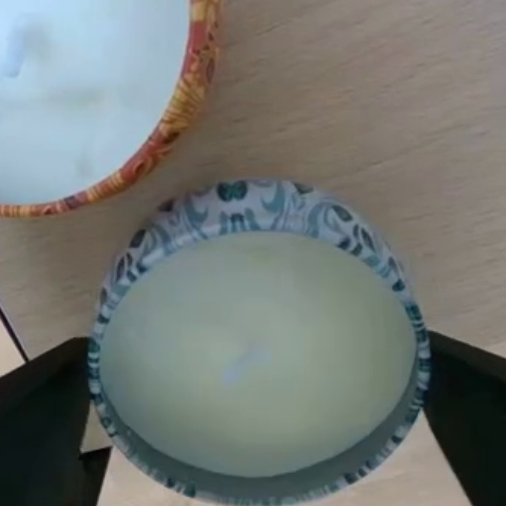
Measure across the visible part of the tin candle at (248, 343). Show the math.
Physical size ≈ 6.3 cm
Opposite edges: (91, 343), (429, 343)
Size in pixels = 429 - 91 = 338 px
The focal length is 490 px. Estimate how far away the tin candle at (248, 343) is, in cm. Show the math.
Depth = focal length · physical size / size in pixels = 490 · 6.3 / 338 = 9.1 cm
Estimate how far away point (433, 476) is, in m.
0.29
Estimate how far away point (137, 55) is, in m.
0.06
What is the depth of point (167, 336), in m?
0.10
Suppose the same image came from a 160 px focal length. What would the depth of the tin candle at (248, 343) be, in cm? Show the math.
Depth = focal length · physical size / size in pixels = 160 · 6.3 / 338 = 3.0 cm
